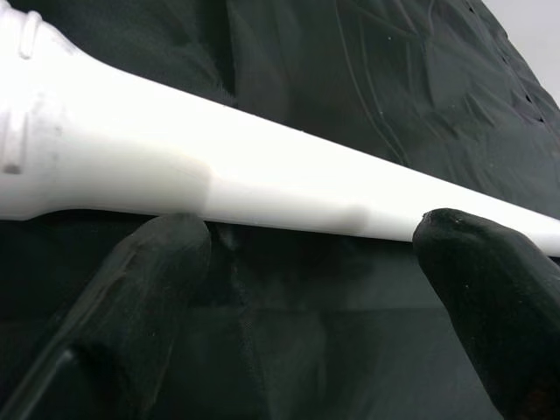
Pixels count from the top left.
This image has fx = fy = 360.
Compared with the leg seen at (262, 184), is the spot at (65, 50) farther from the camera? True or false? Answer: False
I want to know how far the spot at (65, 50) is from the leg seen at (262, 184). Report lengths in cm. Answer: 5.9
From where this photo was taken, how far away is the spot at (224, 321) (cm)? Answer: 11.8
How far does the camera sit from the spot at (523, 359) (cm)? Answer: 6.0
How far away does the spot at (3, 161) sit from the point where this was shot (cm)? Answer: 7.1
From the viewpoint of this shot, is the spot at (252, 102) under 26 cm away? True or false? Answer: True
